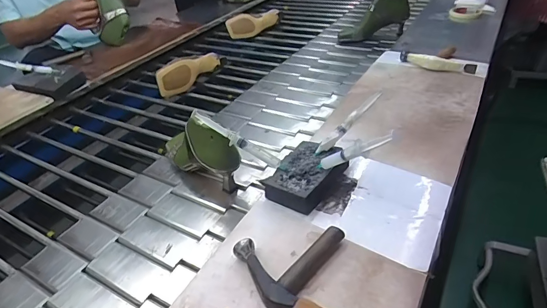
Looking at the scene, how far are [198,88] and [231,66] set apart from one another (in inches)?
6.36

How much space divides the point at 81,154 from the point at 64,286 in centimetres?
36.4

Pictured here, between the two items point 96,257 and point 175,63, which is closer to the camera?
point 96,257

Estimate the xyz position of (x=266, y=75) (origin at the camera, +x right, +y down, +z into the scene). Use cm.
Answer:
(-2.0, -22.8, 107.9)

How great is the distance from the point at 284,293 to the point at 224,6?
1.616 meters

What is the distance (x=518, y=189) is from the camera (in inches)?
68.71

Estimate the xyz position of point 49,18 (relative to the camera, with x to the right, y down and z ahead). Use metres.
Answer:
(-0.759, -0.458, 1.254)

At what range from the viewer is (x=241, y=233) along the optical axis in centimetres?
50.9

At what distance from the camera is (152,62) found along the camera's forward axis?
1252mm

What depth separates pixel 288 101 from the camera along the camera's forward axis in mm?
936

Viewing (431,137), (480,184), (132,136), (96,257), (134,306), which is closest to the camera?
(134,306)

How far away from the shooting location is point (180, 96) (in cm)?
100.1

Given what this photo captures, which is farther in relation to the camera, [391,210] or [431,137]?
[431,137]

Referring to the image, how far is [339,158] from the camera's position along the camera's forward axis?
1.692 ft

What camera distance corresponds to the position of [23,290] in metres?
0.534

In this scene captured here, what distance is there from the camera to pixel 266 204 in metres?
0.556

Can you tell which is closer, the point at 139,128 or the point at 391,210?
the point at 391,210

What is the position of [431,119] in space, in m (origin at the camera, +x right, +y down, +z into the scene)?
(0.298, -0.064, 0.697)

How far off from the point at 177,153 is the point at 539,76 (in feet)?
7.550

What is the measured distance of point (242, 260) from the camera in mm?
464

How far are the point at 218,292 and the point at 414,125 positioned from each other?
465 mm

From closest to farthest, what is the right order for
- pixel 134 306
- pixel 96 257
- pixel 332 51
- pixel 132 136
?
pixel 134 306, pixel 96 257, pixel 132 136, pixel 332 51

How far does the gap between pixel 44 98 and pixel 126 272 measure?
25.40 inches
